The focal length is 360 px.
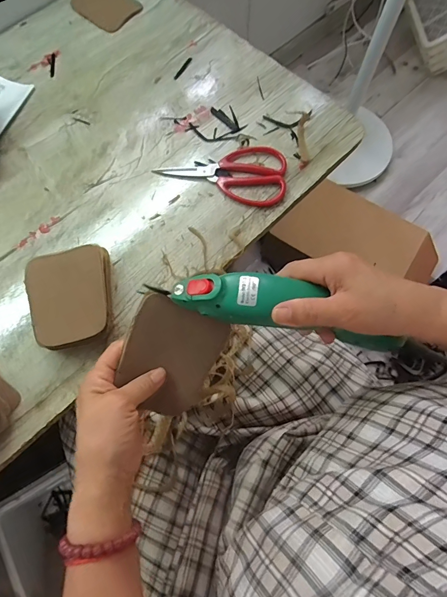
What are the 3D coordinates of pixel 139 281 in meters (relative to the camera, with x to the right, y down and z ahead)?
(-0.109, -0.023, 0.474)

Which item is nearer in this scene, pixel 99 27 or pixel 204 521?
pixel 204 521

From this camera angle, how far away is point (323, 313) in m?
0.280

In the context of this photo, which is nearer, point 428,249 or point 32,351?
point 32,351

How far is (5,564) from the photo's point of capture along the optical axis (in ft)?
2.252

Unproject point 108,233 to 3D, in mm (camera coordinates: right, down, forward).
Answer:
(-160, -91, 499)

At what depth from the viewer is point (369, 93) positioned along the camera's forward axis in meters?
1.328

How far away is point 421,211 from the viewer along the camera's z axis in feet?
3.798

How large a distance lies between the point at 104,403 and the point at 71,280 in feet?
0.633

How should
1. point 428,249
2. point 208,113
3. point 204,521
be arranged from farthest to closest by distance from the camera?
point 428,249 > point 208,113 > point 204,521

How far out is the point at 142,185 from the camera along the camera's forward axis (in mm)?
526

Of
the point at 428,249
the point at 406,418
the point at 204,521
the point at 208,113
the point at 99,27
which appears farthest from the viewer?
the point at 428,249

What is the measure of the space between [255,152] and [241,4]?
2.631ft

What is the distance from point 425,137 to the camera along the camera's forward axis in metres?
1.239

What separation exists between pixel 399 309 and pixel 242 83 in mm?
496

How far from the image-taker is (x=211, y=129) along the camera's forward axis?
560mm

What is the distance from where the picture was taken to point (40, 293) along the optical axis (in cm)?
42.8

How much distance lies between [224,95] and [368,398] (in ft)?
1.679

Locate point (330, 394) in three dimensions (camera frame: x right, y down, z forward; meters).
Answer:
(0.128, 0.114, 0.439)

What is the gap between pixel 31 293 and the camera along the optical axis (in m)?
0.429

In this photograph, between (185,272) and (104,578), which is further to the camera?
(185,272)

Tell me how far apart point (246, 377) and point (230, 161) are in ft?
1.017

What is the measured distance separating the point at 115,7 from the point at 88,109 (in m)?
0.254
